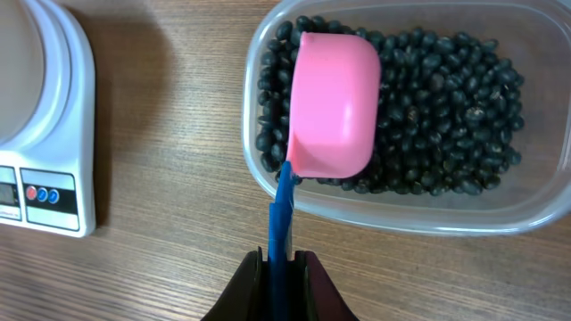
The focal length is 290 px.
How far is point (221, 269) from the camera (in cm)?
24.7
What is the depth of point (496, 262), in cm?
19.4
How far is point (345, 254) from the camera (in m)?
0.219
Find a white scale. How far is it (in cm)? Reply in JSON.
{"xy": [46, 154], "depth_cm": 26.0}
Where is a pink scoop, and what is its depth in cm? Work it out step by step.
Pixel: (337, 65)
Endpoints: (328, 177), (339, 34)
Size in pixels = √((339 - 328)² + (177 - 34)²) = 143 px
Actual size ≈ 6.5 cm
Depth = focal length · actual size / size in pixels = 290 · 6.5 / 143 = 13.2 cm
